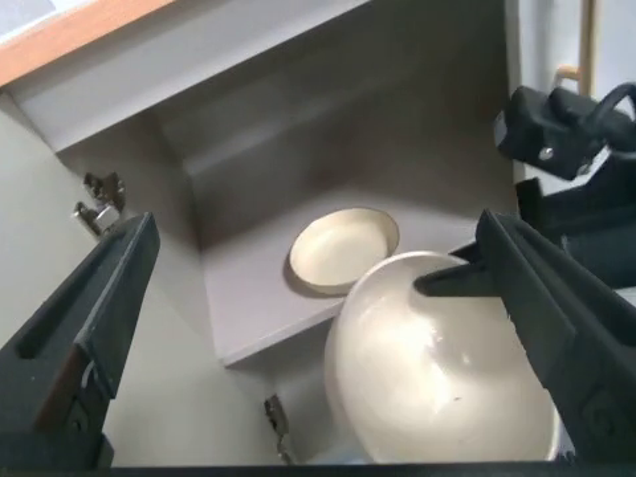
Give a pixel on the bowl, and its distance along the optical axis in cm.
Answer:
(435,365), 31.6 cm

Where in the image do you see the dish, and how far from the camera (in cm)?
(342, 249), 57.3 cm

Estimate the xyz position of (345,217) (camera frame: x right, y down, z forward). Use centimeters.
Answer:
(3.6, -2.8, 59.7)

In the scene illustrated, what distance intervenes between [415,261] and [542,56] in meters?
0.237

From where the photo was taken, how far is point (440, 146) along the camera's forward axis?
686 mm

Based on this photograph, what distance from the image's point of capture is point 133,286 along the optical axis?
0.339ft

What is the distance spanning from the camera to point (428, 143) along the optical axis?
696 millimetres

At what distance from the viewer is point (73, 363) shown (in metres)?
0.075

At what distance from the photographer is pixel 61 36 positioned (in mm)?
262

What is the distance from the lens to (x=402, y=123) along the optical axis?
0.749m

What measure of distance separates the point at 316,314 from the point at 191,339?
5.85 inches

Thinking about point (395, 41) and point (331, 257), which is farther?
point (395, 41)

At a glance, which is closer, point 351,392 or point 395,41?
point 351,392

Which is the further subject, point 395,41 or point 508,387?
point 395,41

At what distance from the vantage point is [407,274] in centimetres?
30.6

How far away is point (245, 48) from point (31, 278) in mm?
217

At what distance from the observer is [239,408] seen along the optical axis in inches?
19.41

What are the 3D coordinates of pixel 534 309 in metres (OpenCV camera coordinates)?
(0.048, 0.016, 0.100)
